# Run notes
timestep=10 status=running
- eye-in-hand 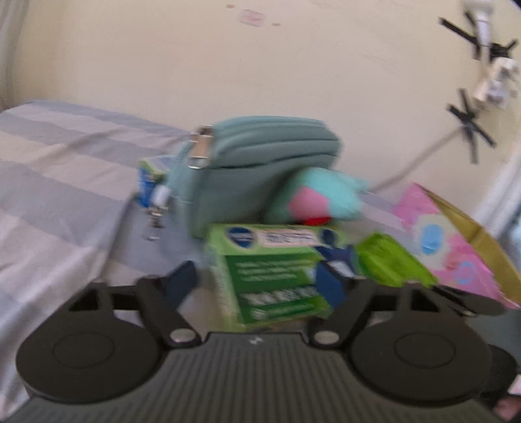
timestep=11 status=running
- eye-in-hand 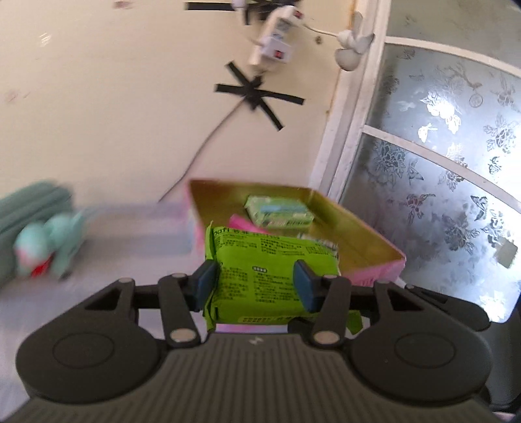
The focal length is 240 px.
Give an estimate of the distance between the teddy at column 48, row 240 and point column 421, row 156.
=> 26.2 in.
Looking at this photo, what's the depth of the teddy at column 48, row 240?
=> 7.4 in.
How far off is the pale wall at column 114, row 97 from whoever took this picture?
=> 12.9 in.
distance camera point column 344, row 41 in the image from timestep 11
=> 13.9 in.
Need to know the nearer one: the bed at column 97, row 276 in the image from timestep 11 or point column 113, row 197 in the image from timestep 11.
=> The bed at column 97, row 276 in the image from timestep 11.
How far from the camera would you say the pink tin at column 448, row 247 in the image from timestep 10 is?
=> 9.5 in.
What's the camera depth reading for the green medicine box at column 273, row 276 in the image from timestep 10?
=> 5.8 in.
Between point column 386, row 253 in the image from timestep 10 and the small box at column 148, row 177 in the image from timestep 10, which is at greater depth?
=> Point column 386, row 253 in the image from timestep 10.
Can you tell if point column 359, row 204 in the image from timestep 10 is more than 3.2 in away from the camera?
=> Yes.
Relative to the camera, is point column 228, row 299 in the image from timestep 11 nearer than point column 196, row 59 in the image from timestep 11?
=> Yes.
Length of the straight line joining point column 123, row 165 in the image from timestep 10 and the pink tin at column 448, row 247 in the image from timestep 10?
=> 16.1 in.
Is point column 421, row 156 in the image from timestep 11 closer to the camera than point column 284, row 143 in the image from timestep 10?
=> No.
